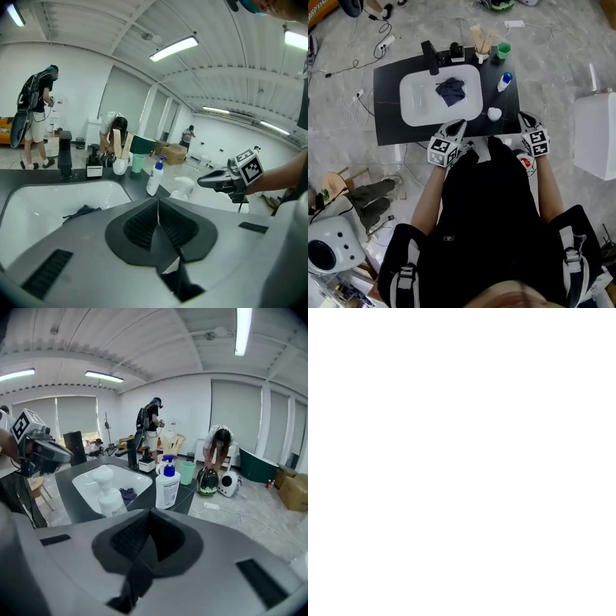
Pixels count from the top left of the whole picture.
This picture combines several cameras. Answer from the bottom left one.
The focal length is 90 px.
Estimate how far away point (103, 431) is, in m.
3.696
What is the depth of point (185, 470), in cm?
37.1
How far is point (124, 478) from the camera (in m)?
0.576
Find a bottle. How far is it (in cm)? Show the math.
Location: (167, 485)
Edges: (155, 481), (179, 482)
Span in pixels = √((179 - 155)² + (482 - 481)²) = 24 px
Real span ≈ 6.7 cm
Distance = focal length × real span / span in pixels = 90 × 6.7 / 24 = 25.1 cm
